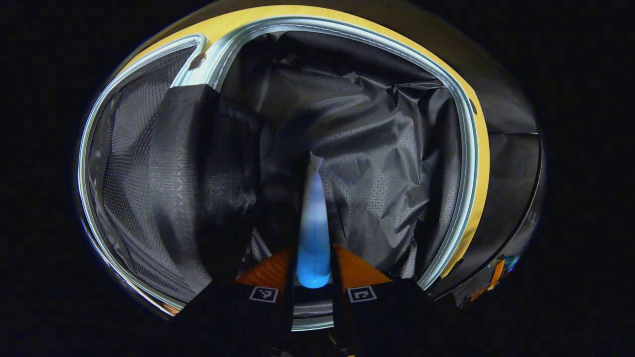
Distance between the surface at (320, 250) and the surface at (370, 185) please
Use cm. 8.0 cm
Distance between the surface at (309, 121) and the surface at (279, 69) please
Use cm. 6.3 cm
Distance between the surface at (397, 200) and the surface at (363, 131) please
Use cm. 8.6 cm
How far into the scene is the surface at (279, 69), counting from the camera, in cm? 10.1 cm
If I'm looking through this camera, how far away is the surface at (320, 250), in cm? 10.8 cm
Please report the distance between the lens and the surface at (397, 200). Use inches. 5.8 in
